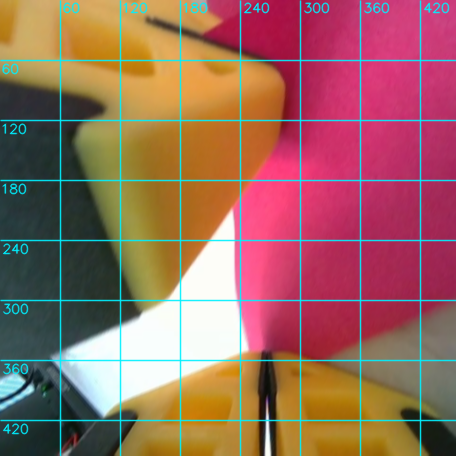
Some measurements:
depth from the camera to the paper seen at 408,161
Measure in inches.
2.1 inches.
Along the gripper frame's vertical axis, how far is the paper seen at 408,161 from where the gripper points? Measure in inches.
2.3 inches up.
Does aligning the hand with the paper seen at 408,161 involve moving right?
Yep.
